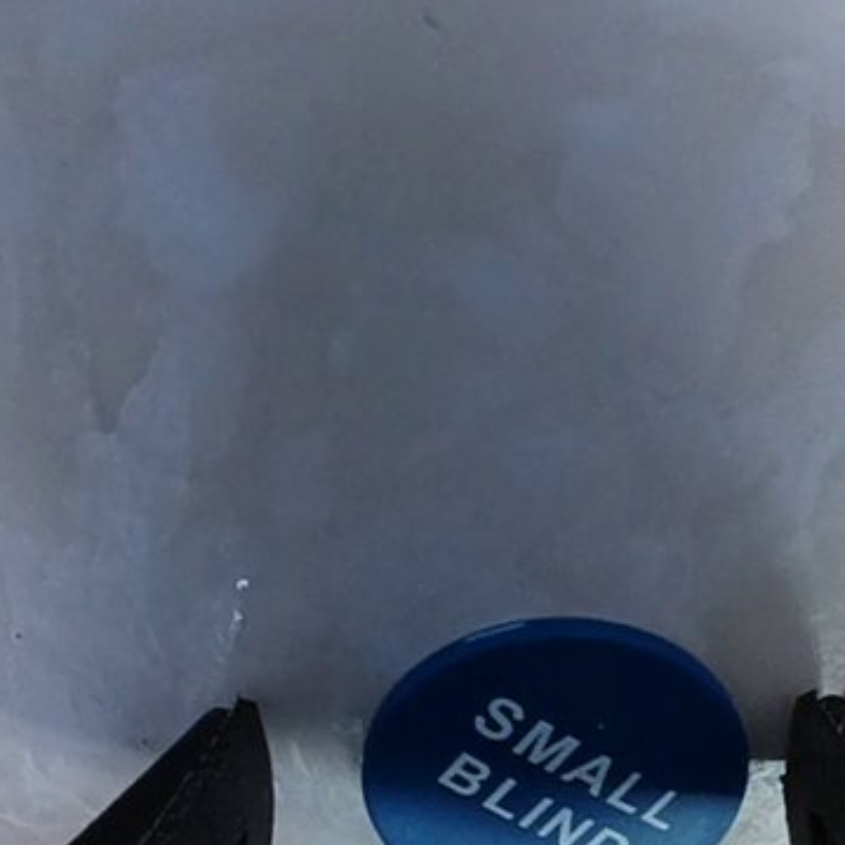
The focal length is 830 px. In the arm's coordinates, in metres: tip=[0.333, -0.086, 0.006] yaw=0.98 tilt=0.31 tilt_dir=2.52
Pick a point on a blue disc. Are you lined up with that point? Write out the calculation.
Blue disc: pixel (556, 759)
Going straight down, the gripper lands at: (525, 749)
Gap right in the image ≈ 0.004 m
Gap up in the image ≈ 0.000 m
Image right, in the arm's axes = (cos(yaw), sin(yaw)) = (cos(0.98), sin(0.98)) = (0.557, 0.830)
Image up, in the arm's axes = (-sin(yaw), cos(yaw)) = (-0.830, 0.557)
Move = gap right × image right + gap up × image up = 0.004 × (0.557, 0.830) + 0.000 × (-0.830, 0.557) = (0.002, 0.003) m
Target = tip + move = (0.333, -0.086) + (0.002, 0.003) = (0.335, -0.083) m
Length of the move = √(0.002² + 0.003²) = 0.004 m
Lined up (within 0.02 m)? 0.004 < 0.02, so yes
